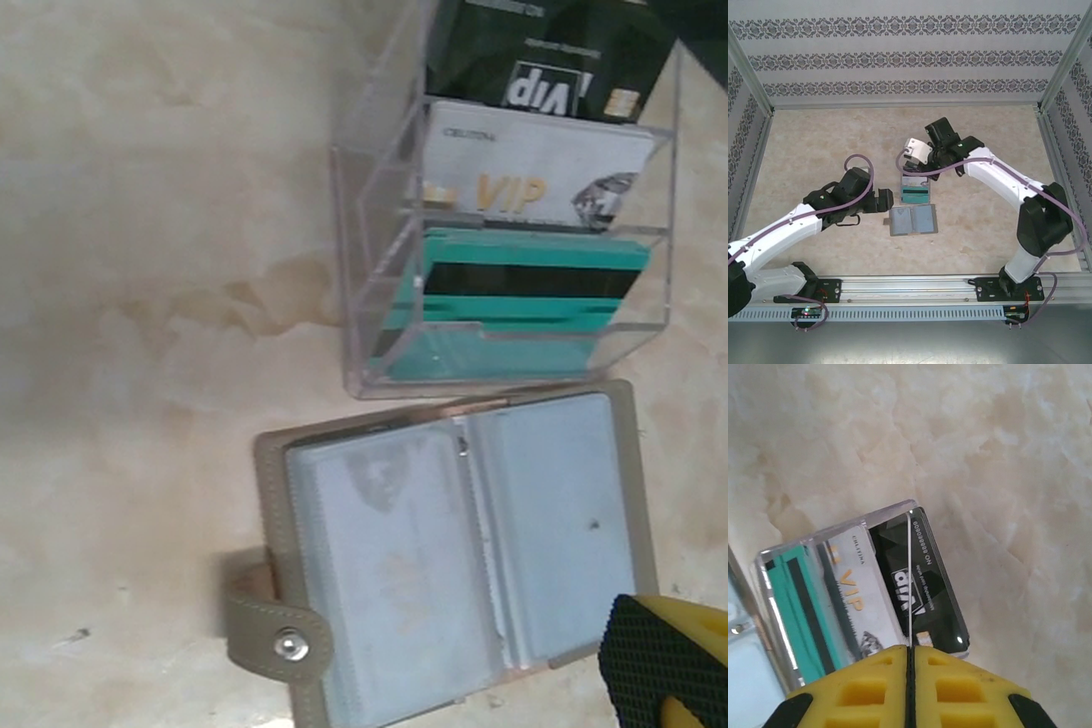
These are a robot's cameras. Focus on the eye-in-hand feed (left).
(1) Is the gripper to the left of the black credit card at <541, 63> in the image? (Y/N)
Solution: Y.
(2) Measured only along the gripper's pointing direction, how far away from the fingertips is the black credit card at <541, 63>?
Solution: 163mm.
